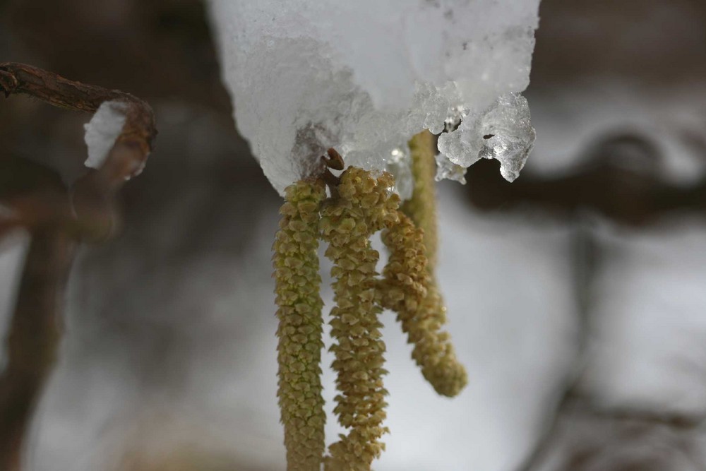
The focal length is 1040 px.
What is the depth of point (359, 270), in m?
0.126
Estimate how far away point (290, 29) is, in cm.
12.9
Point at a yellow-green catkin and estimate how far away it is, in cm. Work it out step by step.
Location: (421, 277)
Endpoints: (410, 141), (440, 393)
Span in pixels = sqrt((440 - 410)^2 + (393 - 141)^2) = 254 px
Physical span ≈ 3.4 cm
Depth = focal length * physical span / span in pixels = 1040 * 3.4 / 254 = 13.9 cm
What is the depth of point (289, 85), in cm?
12.9
